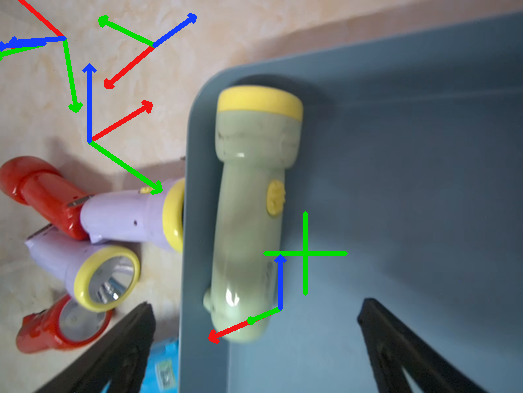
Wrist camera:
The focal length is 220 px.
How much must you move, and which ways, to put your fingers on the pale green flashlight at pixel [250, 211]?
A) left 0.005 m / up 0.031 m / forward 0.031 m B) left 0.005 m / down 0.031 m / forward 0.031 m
A
